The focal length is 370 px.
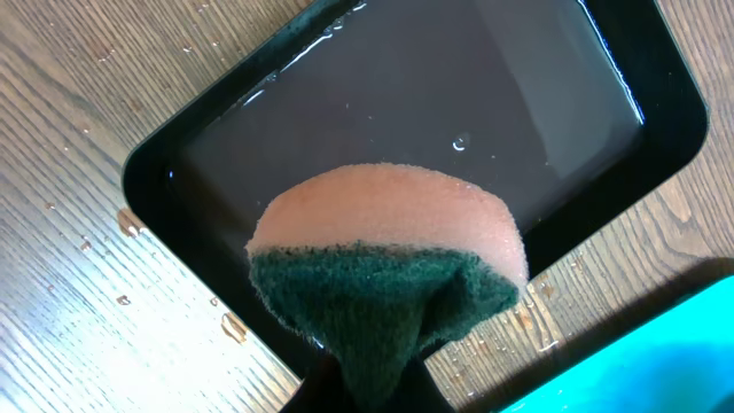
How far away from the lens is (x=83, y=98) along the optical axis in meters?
0.205

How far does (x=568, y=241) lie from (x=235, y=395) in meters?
0.239

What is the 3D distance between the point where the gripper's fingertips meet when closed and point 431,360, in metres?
0.194

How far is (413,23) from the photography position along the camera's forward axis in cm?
21.2

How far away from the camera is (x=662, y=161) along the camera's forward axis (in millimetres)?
221

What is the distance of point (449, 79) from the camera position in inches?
8.71

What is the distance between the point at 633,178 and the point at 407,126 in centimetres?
14.2

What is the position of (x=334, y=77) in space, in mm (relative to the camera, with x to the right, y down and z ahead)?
(-19, -75, 213)

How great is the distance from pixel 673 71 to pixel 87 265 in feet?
1.170

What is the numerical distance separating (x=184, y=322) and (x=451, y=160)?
20.0cm

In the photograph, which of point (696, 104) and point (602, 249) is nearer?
point (696, 104)

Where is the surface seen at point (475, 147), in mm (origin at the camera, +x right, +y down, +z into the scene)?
(67, -38, 232)

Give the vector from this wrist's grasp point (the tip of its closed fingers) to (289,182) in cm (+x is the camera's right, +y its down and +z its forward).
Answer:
(-4.6, -4.8, 12.8)

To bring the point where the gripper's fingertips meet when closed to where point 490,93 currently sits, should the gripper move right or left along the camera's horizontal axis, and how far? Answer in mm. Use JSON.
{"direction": "right", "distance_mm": 76}

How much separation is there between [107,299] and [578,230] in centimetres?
29.3

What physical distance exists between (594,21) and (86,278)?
1.135ft

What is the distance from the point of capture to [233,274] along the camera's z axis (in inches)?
8.78

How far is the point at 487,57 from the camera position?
22.1 cm

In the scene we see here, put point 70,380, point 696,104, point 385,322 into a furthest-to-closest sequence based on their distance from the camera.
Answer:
point 70,380 > point 696,104 > point 385,322

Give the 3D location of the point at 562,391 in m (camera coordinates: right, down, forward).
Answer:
(0.148, 0.139, 0.279)

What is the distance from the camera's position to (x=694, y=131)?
0.209 metres

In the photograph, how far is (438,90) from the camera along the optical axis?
0.222 metres

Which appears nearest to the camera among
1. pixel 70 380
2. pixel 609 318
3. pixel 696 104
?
pixel 696 104

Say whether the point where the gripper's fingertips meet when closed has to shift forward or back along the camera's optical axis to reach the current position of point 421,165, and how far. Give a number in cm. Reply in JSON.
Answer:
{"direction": "forward", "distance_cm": 13.5}

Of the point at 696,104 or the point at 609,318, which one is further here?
the point at 609,318

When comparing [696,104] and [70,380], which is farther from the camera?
[70,380]

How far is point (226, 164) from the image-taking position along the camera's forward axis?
0.216m
